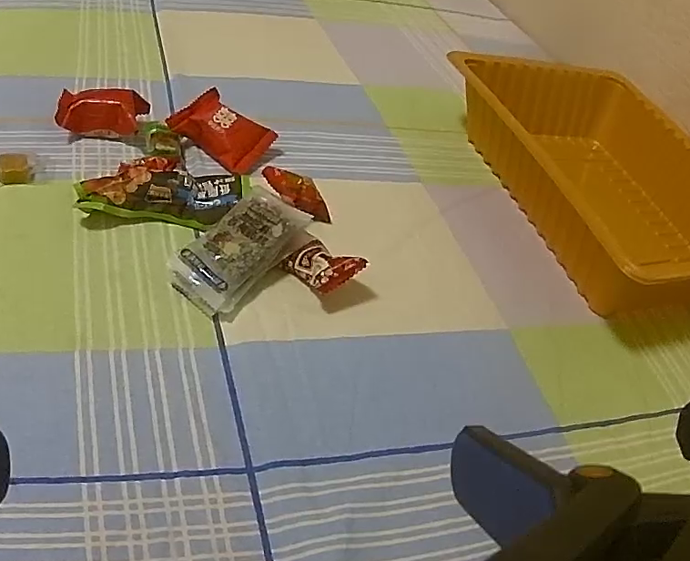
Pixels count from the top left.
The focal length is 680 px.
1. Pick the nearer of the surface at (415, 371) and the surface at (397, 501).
The surface at (397, 501)
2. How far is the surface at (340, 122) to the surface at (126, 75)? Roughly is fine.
18 centimeters
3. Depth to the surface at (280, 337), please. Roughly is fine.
36 centimeters
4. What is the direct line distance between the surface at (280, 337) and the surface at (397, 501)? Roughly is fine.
11 centimeters
